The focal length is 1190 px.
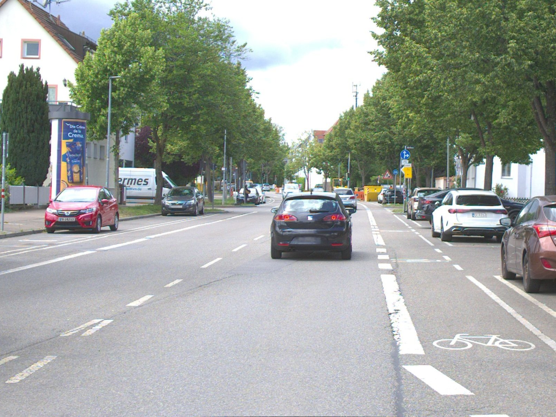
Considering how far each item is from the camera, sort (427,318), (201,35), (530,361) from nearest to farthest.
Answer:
(530,361) < (427,318) < (201,35)

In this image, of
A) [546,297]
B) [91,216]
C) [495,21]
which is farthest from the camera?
[91,216]

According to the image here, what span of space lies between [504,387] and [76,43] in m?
56.8

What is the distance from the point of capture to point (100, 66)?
183 feet

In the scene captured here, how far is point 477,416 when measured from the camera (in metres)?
8.22

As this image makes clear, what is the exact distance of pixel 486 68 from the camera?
31.8m

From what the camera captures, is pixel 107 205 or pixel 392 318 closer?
pixel 392 318

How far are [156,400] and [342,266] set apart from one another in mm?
15086

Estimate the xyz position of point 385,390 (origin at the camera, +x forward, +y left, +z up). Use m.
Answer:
(9.33, -0.84, -1.41)

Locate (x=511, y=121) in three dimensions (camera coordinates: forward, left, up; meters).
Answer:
(49.07, -9.65, 3.55)

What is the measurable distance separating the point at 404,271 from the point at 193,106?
144 ft

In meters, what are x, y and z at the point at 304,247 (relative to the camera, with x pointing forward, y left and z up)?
(24.47, -0.56, -0.79)

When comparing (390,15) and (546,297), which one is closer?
(546,297)

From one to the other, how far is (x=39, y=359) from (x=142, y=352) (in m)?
1.01

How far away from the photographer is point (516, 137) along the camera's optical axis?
1972 inches

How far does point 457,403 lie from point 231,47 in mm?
59183

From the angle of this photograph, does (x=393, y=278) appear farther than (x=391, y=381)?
Yes

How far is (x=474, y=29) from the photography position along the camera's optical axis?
31472mm

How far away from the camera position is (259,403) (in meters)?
8.57

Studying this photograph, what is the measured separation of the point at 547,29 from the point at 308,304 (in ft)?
67.4

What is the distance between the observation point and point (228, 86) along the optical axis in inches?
2600

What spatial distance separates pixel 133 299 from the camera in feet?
53.7

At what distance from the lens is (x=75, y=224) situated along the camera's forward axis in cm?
3768
